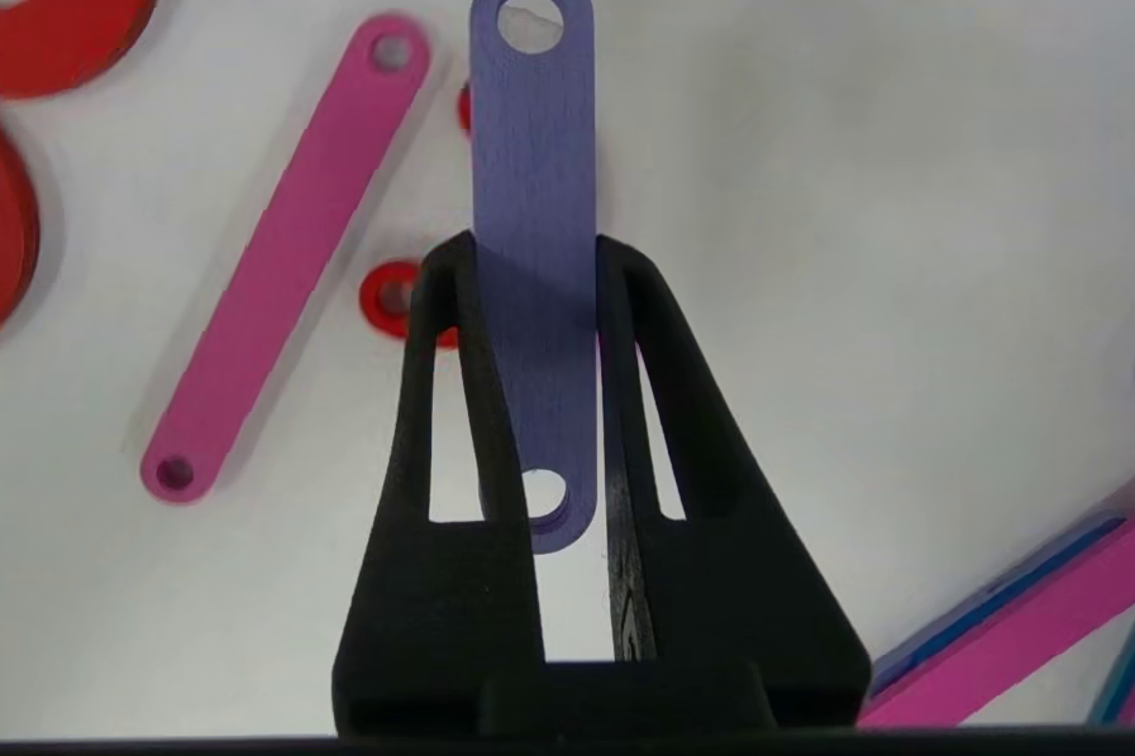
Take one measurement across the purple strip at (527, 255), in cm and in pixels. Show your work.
True size ≈ 1.8 cm
Edge pixels: (476, 257), (595, 254)
Apparent size = √((595 − 476)² + (257 − 254)²) = 119 px
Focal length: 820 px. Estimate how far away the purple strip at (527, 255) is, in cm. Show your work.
Distance = focal length × true size ÷ apparent size = 820 × 1.8 ÷ 119 = 12.4 cm
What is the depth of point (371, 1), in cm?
19.1
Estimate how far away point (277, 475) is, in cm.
20.8
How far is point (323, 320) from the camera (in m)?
0.202
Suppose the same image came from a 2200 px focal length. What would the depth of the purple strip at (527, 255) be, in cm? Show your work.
Distance = focal length × true size ÷ apparent size = 2200 × 1.8 ÷ 119 = 33.3 cm
